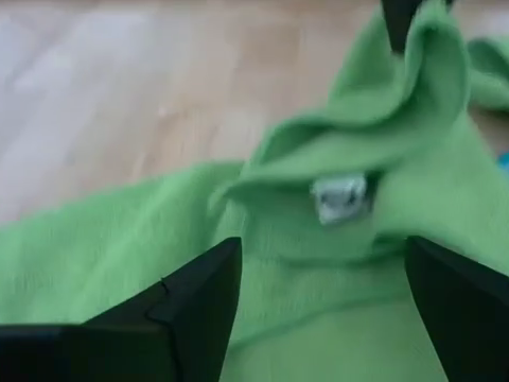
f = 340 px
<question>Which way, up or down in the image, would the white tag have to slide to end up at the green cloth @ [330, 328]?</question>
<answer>down</answer>
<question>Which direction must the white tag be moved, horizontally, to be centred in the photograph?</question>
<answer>left</answer>
